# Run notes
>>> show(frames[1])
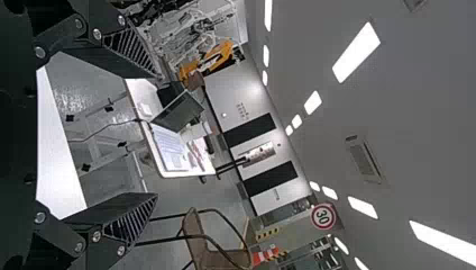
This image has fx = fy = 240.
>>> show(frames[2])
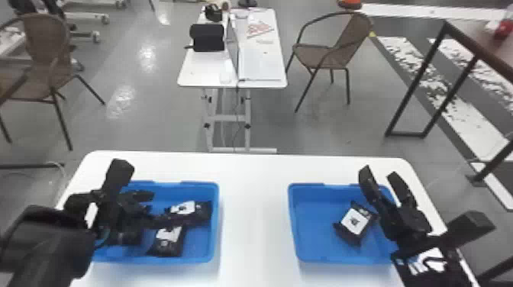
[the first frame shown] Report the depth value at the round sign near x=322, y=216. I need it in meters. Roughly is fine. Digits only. 4.5
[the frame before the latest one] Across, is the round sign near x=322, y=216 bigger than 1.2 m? no
